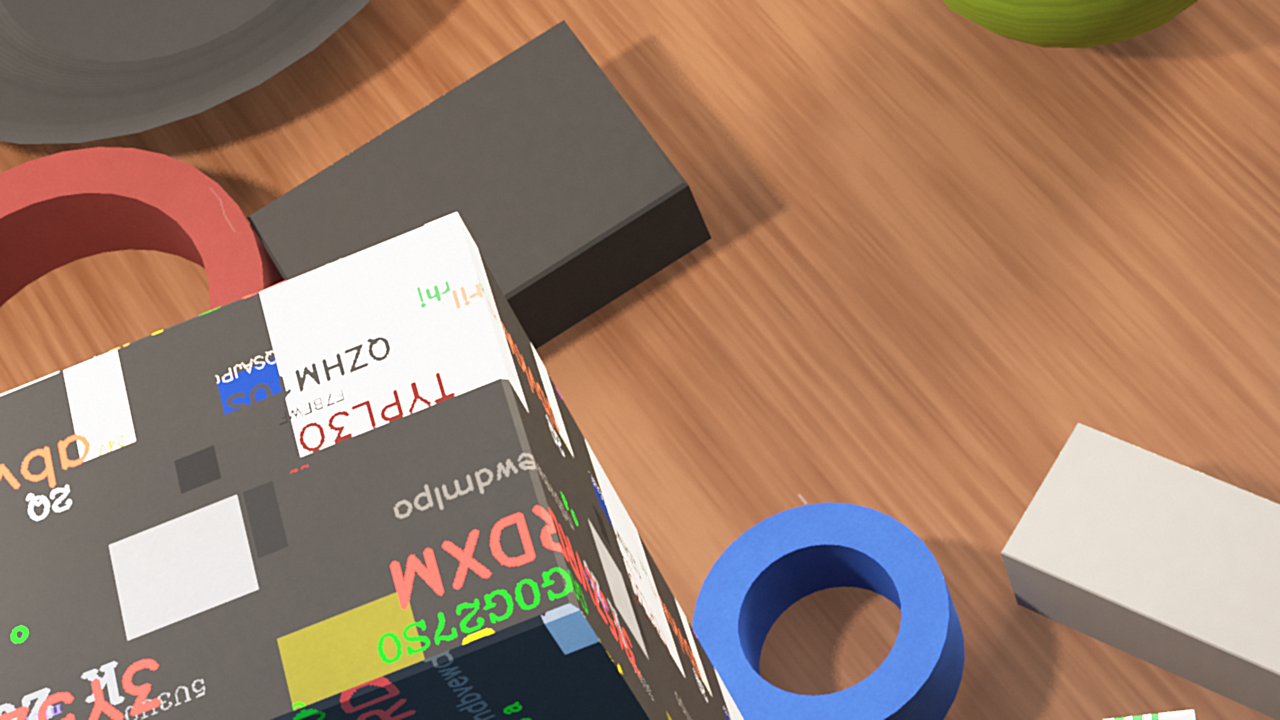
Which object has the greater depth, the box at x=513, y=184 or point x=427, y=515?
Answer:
the box at x=513, y=184
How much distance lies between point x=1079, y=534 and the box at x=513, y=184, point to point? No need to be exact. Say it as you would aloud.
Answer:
six inches
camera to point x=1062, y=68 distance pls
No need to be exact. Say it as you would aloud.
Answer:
twenty-four inches
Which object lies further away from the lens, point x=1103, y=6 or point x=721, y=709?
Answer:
point x=1103, y=6
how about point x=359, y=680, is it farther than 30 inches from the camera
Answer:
nope
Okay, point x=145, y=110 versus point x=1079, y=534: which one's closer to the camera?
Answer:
point x=1079, y=534
